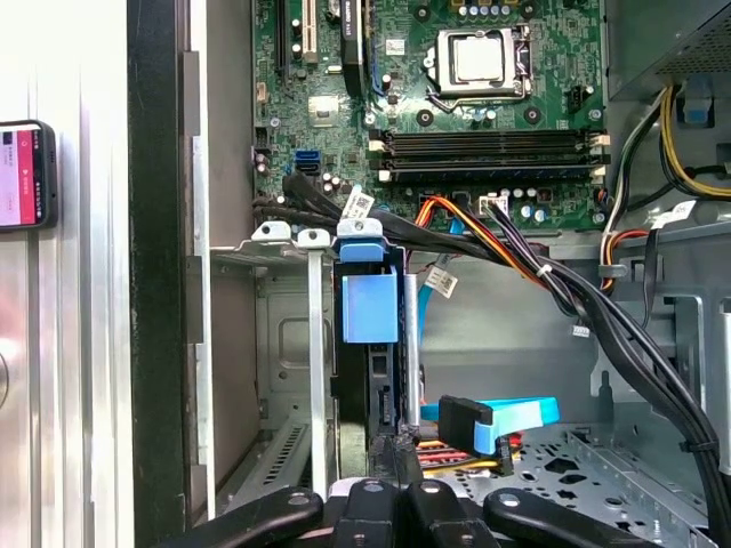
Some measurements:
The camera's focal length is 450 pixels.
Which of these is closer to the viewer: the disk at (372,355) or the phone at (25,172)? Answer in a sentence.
Pretty sure it's the disk.
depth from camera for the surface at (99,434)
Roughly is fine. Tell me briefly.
Somewhere near 34cm.
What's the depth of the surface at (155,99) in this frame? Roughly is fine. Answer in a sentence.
It's roughly 16cm from the lens.
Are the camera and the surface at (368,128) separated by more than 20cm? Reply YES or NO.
YES.
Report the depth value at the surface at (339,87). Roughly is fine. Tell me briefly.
Roughly 32cm.
